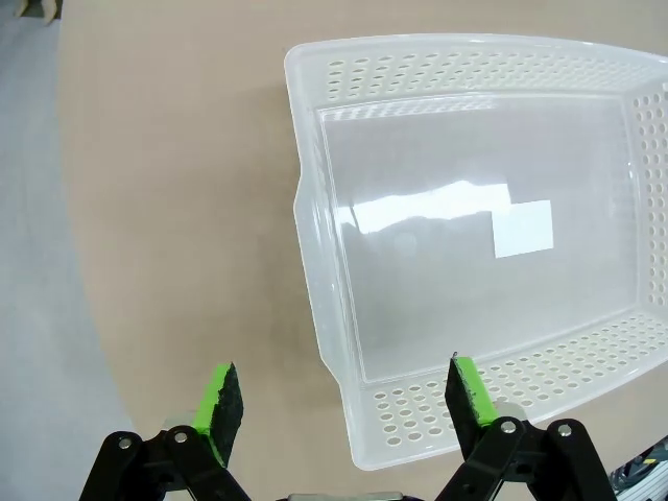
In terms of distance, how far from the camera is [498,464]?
76 millimetres

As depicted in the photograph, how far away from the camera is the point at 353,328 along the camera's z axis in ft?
0.80

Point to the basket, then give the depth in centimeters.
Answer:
(344, 344), 17.4 centimeters

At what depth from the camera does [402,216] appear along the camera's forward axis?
0.23m

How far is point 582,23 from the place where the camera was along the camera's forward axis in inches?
8.54

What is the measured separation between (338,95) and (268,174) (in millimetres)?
64

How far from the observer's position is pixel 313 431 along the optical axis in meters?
0.25

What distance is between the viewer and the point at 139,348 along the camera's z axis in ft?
0.79

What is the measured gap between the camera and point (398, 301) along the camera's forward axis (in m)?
0.24

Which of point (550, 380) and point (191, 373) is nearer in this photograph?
point (550, 380)

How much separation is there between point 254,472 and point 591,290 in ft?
0.99

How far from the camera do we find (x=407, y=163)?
22.9 centimetres

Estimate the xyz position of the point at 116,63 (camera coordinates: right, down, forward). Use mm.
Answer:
(-151, -134, 209)

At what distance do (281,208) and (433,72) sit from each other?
0.396 ft

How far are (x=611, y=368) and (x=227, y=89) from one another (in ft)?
1.03

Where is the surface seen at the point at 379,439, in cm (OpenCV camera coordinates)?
(2.6, 10.3, 19.4)

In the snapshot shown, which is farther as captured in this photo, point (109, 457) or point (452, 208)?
point (452, 208)
